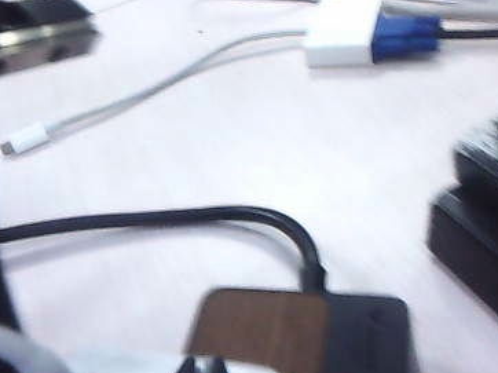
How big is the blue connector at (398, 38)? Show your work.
True size ≈ 3.6 cm
Edges: (372, 38), (438, 38)
Size in the image = 438 - 372 = 66 px
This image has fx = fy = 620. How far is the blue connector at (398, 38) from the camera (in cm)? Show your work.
Depth = focal length * true size / size in the image = 620 * 3.6 / 66 = 33.8 cm
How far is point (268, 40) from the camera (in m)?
0.410
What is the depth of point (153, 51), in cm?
42.9
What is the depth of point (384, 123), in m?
0.318
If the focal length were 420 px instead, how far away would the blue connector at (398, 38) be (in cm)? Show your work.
Depth = focal length * true size / size in the image = 420 * 3.6 / 66 = 22.9 cm
